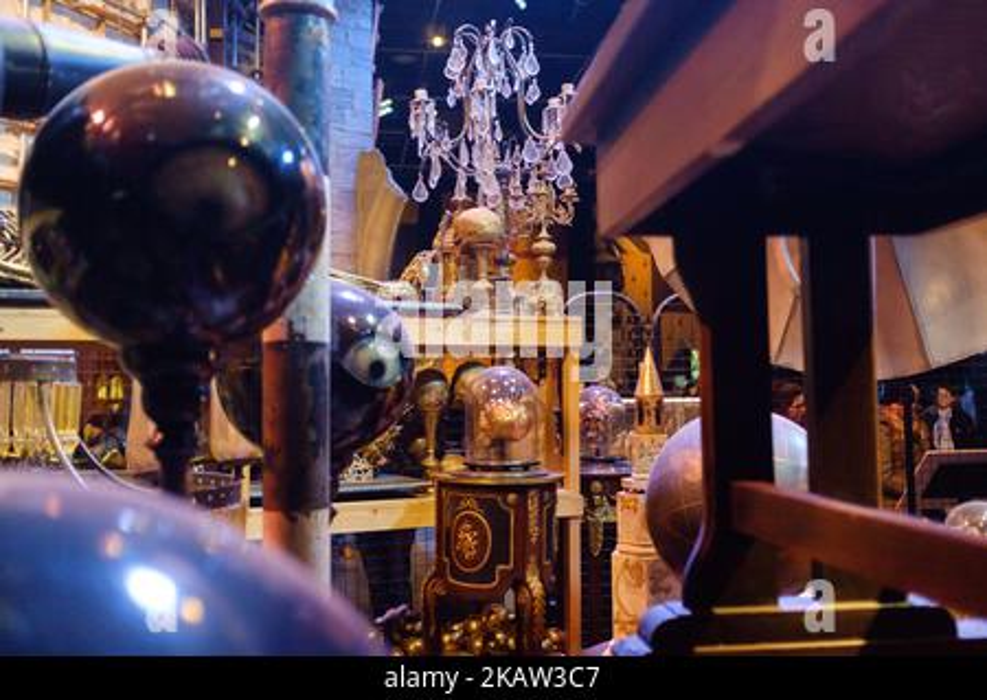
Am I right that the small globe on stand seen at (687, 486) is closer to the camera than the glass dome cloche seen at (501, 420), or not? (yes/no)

Yes

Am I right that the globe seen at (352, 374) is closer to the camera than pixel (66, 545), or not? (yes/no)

No

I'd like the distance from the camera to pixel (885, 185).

224.3 cm

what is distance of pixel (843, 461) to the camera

223.0 cm

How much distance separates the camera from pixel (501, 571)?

390.2 cm

